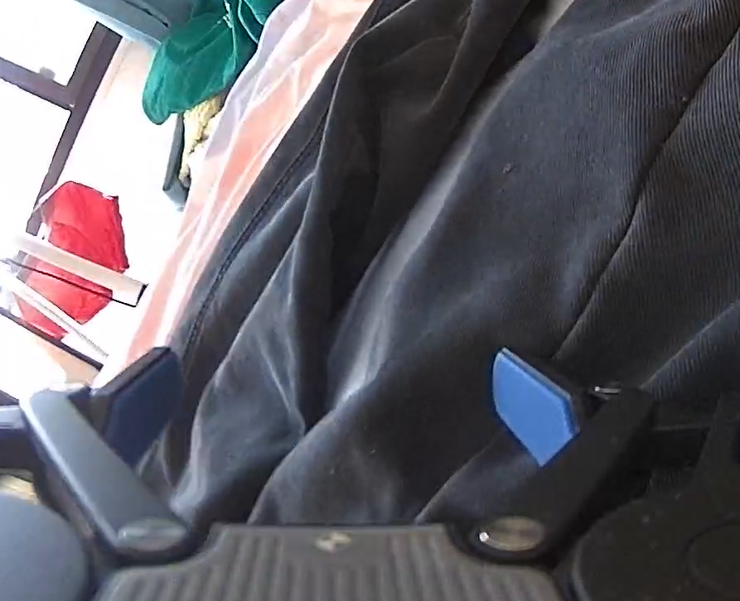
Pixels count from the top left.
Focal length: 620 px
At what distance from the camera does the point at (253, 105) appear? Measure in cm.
58.1cm.
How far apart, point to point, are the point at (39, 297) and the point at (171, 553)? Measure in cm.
141.3cm.
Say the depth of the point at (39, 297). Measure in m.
1.267m.
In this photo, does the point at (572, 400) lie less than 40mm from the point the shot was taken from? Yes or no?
No.
